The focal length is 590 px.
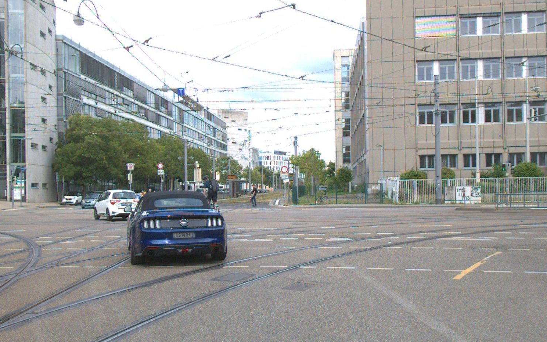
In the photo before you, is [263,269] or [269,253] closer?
[263,269]

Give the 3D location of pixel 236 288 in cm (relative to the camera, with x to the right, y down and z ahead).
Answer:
(-53, 160, 844)

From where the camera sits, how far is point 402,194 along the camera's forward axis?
50567 mm

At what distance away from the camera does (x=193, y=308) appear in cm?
708

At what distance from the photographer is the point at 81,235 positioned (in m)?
18.7

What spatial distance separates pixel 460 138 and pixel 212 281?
60.4m

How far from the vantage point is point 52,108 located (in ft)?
244

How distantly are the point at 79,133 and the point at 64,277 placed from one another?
213 ft

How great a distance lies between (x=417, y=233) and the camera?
55.7 ft

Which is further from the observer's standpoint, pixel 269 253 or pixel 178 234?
pixel 269 253

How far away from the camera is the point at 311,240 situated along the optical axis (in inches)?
619

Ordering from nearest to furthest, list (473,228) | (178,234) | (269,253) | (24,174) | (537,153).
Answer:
(178,234), (269,253), (473,228), (24,174), (537,153)

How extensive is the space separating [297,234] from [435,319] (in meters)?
10.8

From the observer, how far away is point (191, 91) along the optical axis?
84.4 feet

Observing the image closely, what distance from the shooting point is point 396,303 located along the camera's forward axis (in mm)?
7640

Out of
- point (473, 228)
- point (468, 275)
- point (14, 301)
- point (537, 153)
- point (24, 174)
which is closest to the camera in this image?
point (14, 301)

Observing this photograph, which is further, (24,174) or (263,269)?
(24,174)

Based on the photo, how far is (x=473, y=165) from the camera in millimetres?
65489

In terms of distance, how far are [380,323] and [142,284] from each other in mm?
4012

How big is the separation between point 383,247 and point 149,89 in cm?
1870

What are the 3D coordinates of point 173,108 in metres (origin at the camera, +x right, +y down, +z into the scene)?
(-5.29, -3.13, 31.29)

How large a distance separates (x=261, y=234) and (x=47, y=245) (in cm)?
612

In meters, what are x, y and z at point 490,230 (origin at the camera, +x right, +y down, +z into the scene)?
(6.43, 1.68, 17.71)
